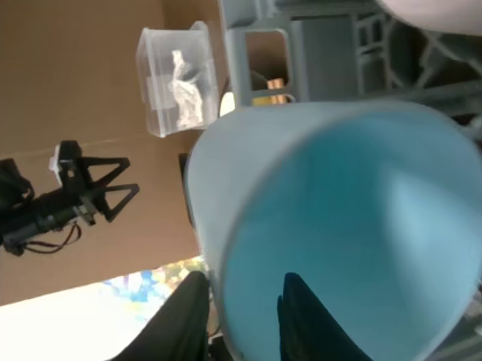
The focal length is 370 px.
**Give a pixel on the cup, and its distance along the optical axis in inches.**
(360, 212), 5.5 inches

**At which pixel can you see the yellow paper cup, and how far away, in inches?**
I can't spot any yellow paper cup.

